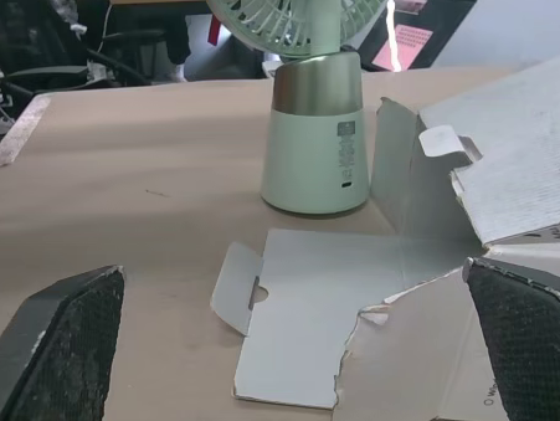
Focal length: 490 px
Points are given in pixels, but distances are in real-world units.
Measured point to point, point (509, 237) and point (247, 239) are 20.1 centimeters apart.
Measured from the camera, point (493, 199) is 18.0 centimeters away.
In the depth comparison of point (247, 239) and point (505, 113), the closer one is point (505, 113).
